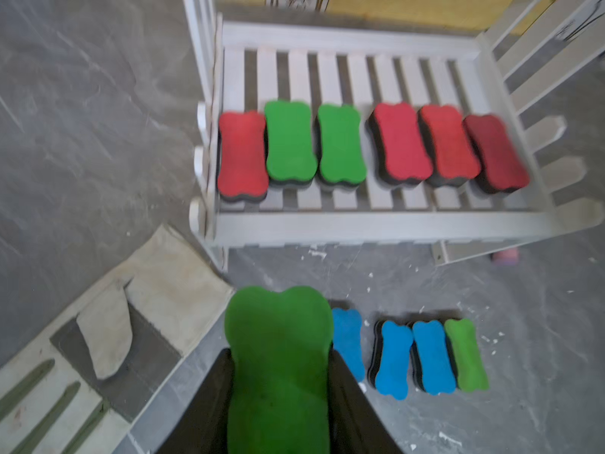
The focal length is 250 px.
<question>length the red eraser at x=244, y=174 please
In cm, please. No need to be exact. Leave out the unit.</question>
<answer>7</answer>
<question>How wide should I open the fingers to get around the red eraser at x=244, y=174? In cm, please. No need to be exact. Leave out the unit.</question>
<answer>3</answer>
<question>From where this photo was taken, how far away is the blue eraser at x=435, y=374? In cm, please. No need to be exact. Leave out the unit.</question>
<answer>28</answer>
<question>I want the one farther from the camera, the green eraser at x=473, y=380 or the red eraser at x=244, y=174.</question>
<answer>green eraser</answer>
